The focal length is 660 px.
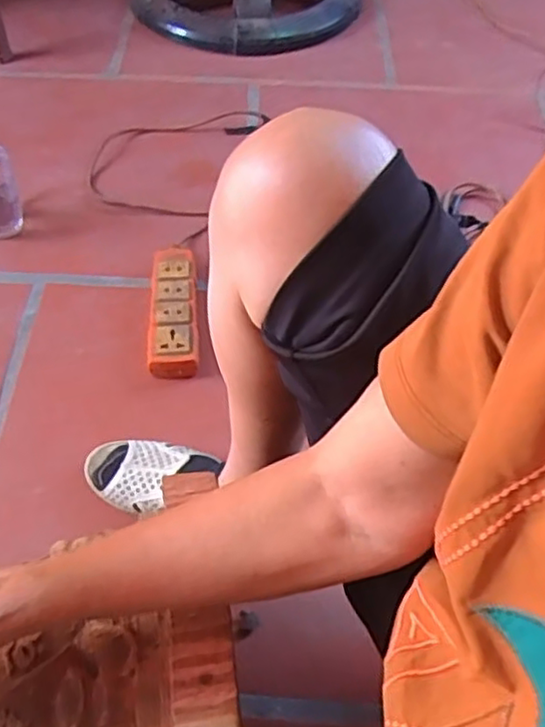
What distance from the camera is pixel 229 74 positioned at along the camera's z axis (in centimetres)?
122.7

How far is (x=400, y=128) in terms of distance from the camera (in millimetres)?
1176

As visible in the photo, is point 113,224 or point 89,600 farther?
point 113,224

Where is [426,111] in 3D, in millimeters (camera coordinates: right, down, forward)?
(269, -448, 1208)

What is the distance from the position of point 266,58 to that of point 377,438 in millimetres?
1111

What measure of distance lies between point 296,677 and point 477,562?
395 millimetres

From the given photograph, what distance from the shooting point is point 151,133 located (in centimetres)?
111.7

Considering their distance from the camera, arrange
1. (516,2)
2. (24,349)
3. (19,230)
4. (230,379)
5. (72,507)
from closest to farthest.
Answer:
1. (230,379)
2. (72,507)
3. (24,349)
4. (19,230)
5. (516,2)

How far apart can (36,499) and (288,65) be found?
3.110ft

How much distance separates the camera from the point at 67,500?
72.0cm

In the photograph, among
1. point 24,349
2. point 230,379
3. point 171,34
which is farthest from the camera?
point 171,34

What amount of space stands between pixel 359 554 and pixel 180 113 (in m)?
0.971

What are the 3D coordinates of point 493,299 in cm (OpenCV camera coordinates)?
(8.9, -2.6, 28.1)

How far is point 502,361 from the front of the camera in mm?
275

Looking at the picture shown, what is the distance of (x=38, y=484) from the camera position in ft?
2.337

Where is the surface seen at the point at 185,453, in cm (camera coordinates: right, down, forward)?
(-9.5, 9.7, 70.3)

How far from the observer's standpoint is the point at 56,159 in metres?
1.056

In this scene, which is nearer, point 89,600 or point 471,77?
point 89,600

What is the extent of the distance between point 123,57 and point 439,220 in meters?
1.099

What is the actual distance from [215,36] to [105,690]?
120.5 centimetres

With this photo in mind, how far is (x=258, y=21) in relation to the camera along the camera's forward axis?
1.281 meters

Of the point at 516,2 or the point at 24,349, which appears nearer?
the point at 24,349

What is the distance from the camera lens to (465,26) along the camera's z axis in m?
1.391
